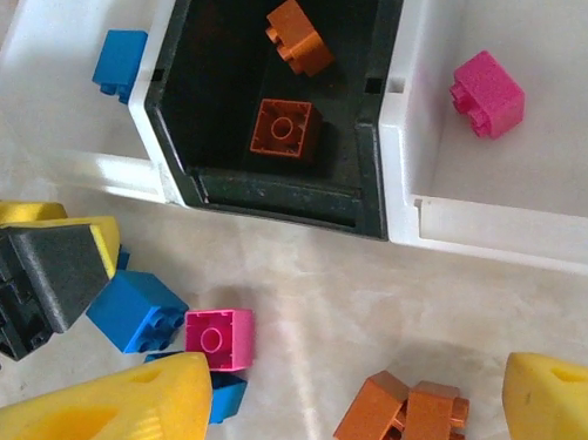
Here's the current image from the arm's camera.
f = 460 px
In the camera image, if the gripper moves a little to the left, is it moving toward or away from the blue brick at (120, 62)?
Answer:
toward
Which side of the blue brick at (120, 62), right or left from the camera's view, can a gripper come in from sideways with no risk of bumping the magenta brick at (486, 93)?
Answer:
left
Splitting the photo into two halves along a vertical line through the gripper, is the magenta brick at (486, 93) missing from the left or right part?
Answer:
left
